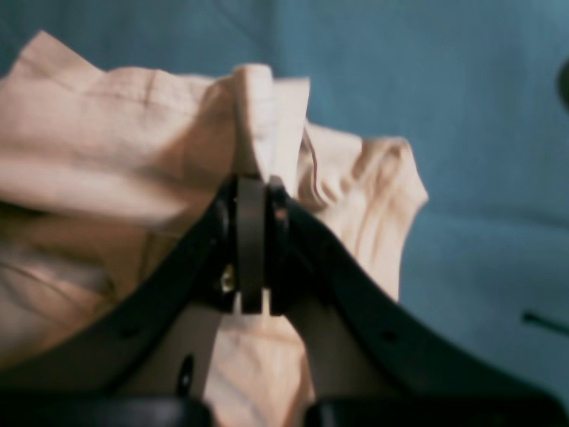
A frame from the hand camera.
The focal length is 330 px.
point x=143, y=37 further than 10 centimetres from cam
True or false?
Answer:
true
Between point x=552, y=128 and point x=143, y=37, how far is it, in cm? Number only.
Answer:
26.6
At what distance from the camera does point x=345, y=101 appear, in cm? Number only.
Answer:
20.7
please estimate depth for point x=382, y=91
Use cm. Number only.
Answer:
20.8
Give me the depth of point x=340, y=32. Use cm. Number only.
Answer:
21.1
camera to point x=440, y=71 distance pls
Use cm. Number only.
Answer:
21.0
Point x=552, y=128 is less than 50 centimetres from camera, true? True or false?
Answer:
true
